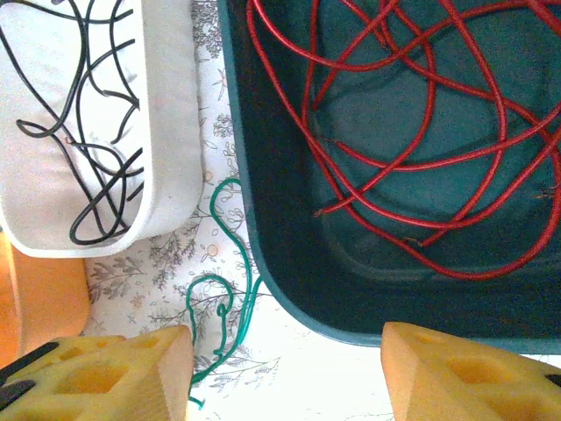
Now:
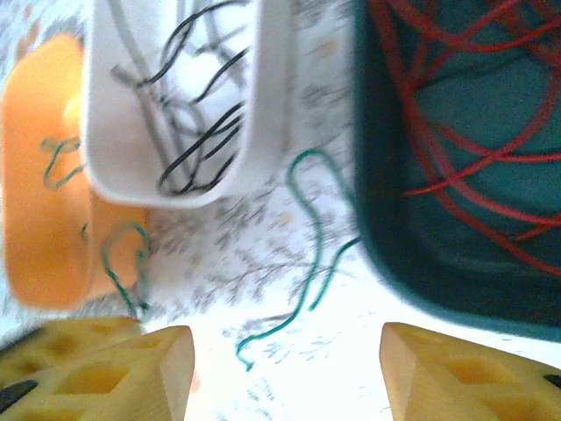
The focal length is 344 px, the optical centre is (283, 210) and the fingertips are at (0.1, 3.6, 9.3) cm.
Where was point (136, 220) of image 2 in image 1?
[71, 268]
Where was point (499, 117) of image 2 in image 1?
[388, 129]
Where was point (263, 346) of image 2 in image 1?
[211, 380]
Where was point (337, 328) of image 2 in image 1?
[277, 353]
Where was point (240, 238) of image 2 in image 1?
[176, 273]
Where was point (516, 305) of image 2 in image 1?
[424, 311]
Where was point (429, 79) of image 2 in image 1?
[324, 98]
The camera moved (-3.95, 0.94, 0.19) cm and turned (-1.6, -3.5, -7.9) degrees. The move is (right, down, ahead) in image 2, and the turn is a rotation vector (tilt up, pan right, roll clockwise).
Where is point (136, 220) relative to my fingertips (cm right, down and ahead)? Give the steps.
Same point in image 1: (71, 268)
Lens distortion: small
With the camera's turn undone = (71, 268) rotated by (1.6, 3.5, 7.9) degrees = (95, 229)
Disparity in x = 95 - 136 = -41 px
Pixels from centre = 95 - 283 = -188 px
Depth = (focal length · move right - pixels from centre · move ahead) / disparity = (344 · (-3.95) - (-188) · 0.19) / (-41) = (-1358.8 - (-35.72)) / (-41) = -1323.08 / (-41) = 32.3 cm
Right of the camera ≈ -13.9 cm
Down from the camera ≈ 1.0 cm
Offset = (right, down, depth) - fingertips = (-13.9, 1.0, 32.3) - (0.1, 3.6, 9.3) = (-14.0, -2.6, 23.0) cm
Between the fingers? no
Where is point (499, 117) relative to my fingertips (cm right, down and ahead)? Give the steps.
Same point in image 1: (388, 129)
Lens distortion: small
With the camera's turn undone = (388, 129) rotated by (1.6, 3.5, 7.9) degrees = (423, 134)
Disparity in x = 423 - 499 = -76 px
Pixels from centre = 423 - 283 = 140 px
Depth = (focal length · move right - pixels from centre · move ahead) / disparity = (344 · (-3.95) - 140 · 0.19) / (-76) = (-1358.8 - 26.6) / (-76) = -1385.4 / (-76) = 18.2 cm
Right of the camera ≈ 11.6 cm
Down from the camera ≈ -5.0 cm
Offset = (right, down, depth) - fingertips = (11.6, -5.0, 18.2) - (0.1, 3.6, 9.3) = (11.5, -8.6, 8.9) cm
Between the fingers? no
